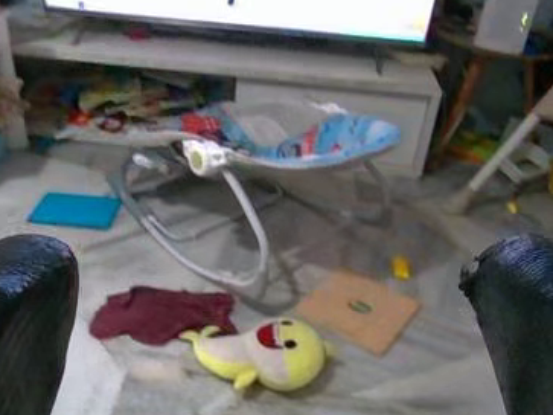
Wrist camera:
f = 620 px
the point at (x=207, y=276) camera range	1.32 metres
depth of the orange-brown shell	not found
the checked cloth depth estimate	not visible
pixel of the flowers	flowers not visible
